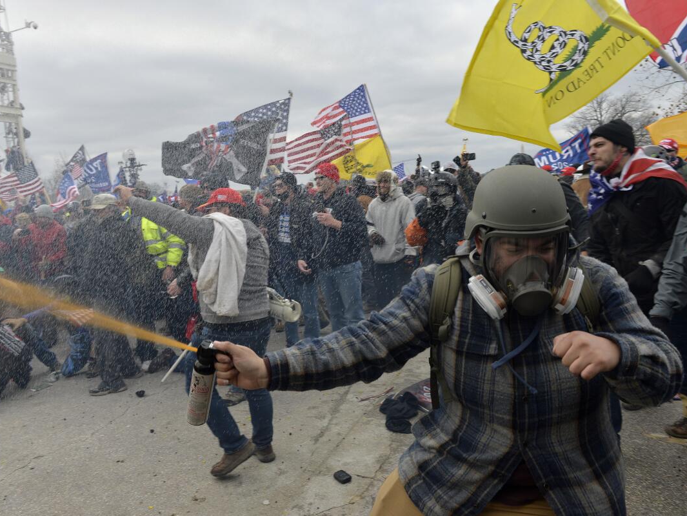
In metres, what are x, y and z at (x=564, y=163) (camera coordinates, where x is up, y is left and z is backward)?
(1.77, -4.15, -10.13)

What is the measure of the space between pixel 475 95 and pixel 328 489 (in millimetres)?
2866

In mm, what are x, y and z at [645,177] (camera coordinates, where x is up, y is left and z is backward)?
(547, -2047, -3682)

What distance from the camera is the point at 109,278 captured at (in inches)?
254

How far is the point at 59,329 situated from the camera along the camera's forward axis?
804cm

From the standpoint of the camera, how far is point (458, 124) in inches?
144

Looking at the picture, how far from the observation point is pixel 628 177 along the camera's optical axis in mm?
3773

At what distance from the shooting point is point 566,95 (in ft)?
11.8

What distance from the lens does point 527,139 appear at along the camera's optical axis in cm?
363

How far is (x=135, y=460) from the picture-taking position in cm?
423

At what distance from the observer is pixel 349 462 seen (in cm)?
395

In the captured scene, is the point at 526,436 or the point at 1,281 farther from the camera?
the point at 1,281

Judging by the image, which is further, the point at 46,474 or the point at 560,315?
the point at 46,474

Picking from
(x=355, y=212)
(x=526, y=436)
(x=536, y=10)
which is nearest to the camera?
(x=526, y=436)

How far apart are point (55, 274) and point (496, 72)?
674 cm

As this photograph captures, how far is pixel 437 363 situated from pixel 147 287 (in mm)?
5624

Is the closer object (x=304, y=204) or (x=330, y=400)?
(x=330, y=400)

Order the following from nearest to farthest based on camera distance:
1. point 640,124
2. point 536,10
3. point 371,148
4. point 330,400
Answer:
point 536,10, point 330,400, point 371,148, point 640,124

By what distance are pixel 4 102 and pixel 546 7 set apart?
46.0m

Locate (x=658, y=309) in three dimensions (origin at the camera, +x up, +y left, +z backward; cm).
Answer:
(-31, -189, -326)

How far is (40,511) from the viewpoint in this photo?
355cm

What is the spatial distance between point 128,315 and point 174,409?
1833mm

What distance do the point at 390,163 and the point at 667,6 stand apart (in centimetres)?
547
